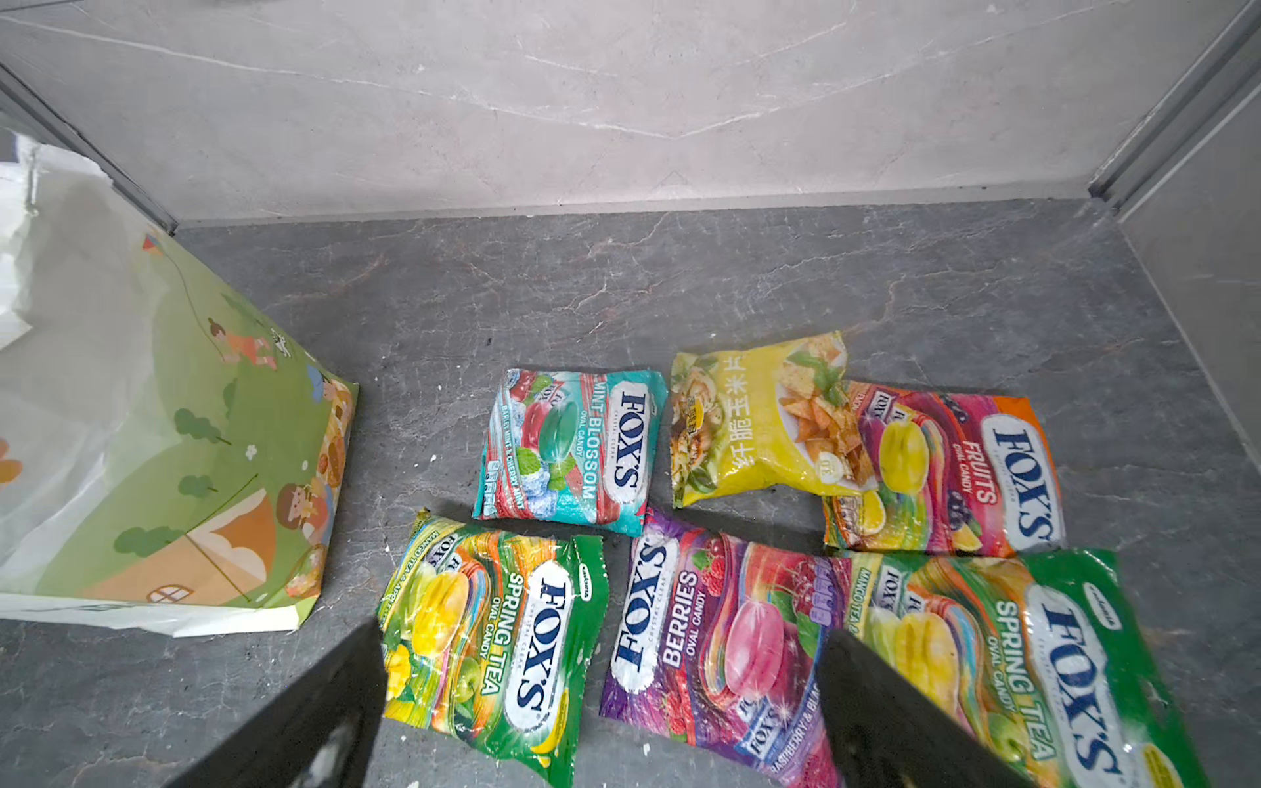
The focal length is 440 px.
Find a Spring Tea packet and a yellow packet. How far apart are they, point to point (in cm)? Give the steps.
Spring Tea packet: at (496, 600), depth ≈ 30.0 cm
Yellow packet: at (764, 428), depth ≈ 31.9 cm
Offset across the image ≈ 21.7 cm
Depth offset = 31.9 - 30.0 = 1.9 cm
Distance = √(offset across the image² + depth offset²) = √(21.7² + 1.9²) = 21.8 cm
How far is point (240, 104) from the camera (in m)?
0.49
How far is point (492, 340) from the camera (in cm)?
45.1
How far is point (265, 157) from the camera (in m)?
0.55
